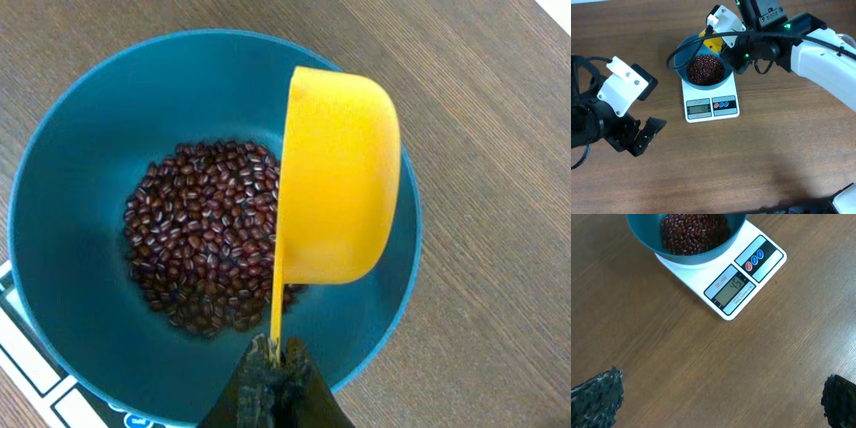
(1) from the fingertips, is the white square scale at (x=740, y=284) under 40 cm away
(Y/N)
Solution: Y
